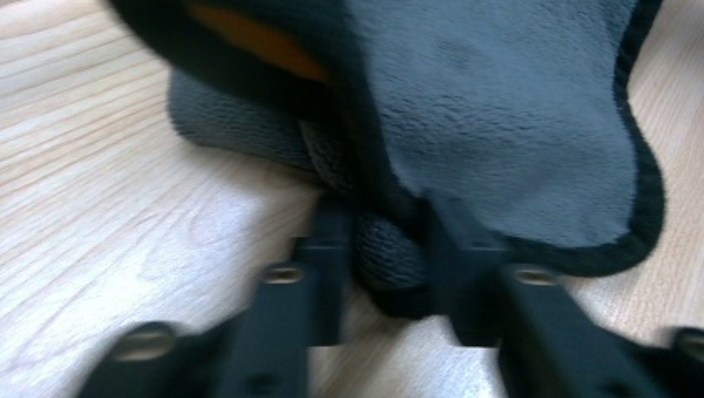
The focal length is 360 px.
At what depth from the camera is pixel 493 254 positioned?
7.1 centimetres

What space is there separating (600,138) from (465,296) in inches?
3.77

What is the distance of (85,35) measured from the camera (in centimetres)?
13.9

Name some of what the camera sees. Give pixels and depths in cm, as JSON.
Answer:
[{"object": "cloth", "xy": [500, 125], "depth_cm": 10.6}]

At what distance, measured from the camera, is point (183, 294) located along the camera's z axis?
97mm

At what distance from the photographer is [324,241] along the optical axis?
76 millimetres

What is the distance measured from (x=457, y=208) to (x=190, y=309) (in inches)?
2.95

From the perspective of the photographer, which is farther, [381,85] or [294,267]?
[381,85]

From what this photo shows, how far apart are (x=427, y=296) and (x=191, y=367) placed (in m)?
0.06

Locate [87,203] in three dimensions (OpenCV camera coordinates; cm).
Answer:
(-7.8, 0.1, 10.5)

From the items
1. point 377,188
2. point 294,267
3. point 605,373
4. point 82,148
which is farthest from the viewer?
point 82,148

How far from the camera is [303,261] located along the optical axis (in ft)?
0.24

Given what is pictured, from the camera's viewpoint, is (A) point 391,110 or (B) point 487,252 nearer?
(B) point 487,252

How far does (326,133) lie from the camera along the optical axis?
0.09 meters

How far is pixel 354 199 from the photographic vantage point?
0.323ft

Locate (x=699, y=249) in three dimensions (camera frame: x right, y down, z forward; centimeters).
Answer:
(13.8, 2.0, 14.1)

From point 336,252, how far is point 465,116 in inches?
2.26

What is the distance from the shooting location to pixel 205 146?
118 mm
